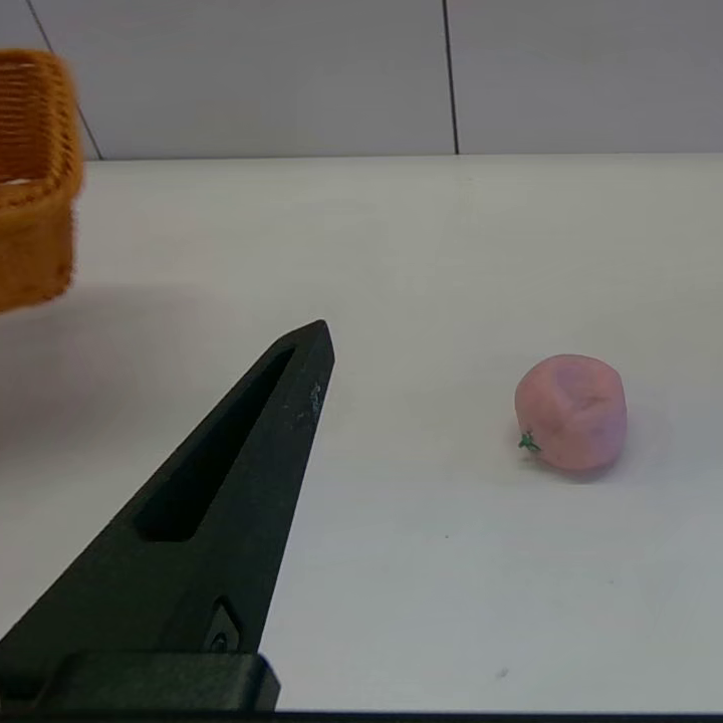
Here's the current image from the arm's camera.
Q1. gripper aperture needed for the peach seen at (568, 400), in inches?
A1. 2.5

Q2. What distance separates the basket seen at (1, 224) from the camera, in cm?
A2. 34.2

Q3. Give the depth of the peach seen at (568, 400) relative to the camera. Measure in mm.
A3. 372

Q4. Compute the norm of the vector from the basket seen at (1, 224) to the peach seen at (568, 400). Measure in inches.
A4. 13.1

